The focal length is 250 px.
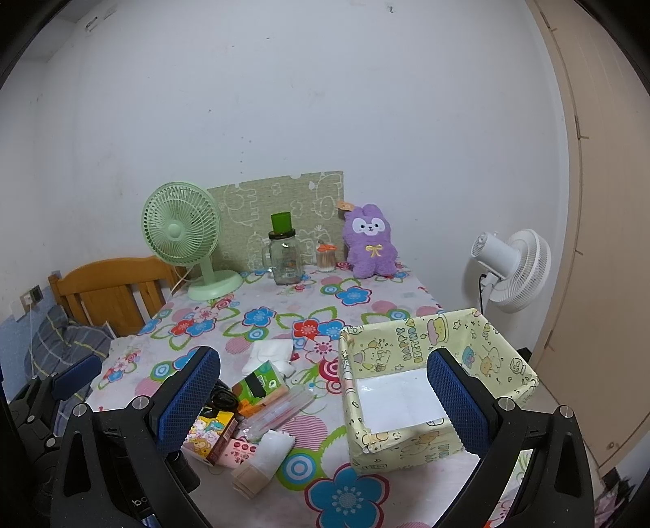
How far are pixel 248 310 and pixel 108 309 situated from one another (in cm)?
80.1

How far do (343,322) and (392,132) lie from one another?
1.885ft

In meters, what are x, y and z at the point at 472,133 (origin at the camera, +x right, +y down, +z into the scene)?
(0.507, -0.490, 0.631)

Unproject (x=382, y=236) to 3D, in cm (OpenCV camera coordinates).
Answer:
(16.2, -11.4, 65.7)

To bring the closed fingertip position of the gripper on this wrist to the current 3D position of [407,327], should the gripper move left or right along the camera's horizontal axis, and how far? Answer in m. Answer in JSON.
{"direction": "right", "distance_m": 0.105}

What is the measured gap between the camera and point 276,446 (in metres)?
0.230

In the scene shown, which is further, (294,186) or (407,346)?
(294,186)

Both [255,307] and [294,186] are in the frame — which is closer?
[255,307]

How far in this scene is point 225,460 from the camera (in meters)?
0.216

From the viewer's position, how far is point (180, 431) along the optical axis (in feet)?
0.216

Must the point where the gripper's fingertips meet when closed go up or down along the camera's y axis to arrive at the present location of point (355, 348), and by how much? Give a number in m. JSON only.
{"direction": "down", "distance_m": 0.052}

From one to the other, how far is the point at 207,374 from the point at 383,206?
0.731m

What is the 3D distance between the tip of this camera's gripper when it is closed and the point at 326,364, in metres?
0.270

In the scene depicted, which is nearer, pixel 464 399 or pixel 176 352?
pixel 464 399

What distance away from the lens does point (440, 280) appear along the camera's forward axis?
2.756 ft

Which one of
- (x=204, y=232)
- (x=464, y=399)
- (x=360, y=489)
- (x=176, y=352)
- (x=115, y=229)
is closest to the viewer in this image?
(x=464, y=399)

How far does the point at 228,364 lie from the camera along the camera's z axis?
1.278 feet

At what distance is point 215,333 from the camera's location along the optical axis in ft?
1.581

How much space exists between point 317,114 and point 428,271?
2.063 ft

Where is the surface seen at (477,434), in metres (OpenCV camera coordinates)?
(0.051, 0.052, 0.059)

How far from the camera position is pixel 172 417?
0.207 ft

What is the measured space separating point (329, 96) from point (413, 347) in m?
0.694

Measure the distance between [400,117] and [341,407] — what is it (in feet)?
2.503

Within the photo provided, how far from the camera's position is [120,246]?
0.727 meters

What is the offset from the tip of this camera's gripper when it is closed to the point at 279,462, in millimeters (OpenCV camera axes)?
(-49, 164, 88)

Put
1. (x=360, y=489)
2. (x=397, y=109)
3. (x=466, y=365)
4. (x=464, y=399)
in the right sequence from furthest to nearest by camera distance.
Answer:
(x=397, y=109) > (x=466, y=365) > (x=360, y=489) > (x=464, y=399)

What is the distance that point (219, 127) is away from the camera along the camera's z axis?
611 millimetres
